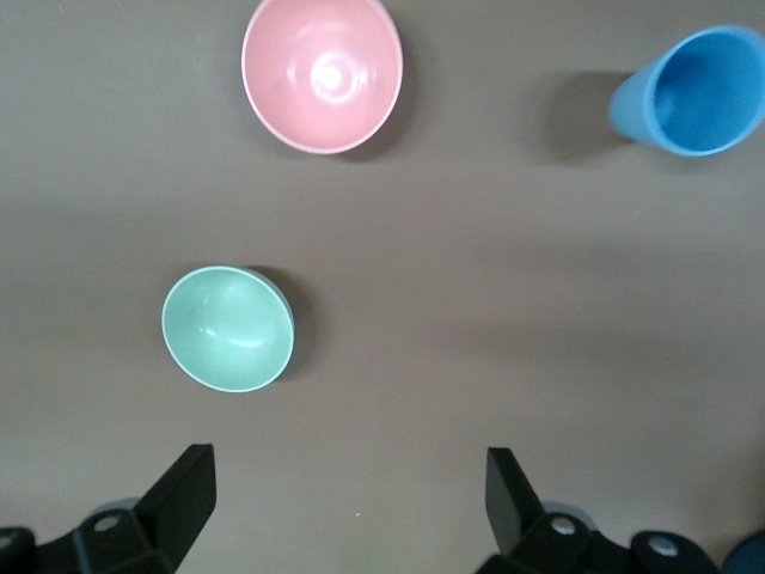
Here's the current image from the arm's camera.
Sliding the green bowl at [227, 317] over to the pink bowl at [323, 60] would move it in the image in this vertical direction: up.
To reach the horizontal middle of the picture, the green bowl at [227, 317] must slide right.
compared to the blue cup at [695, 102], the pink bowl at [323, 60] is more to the left in this shot.
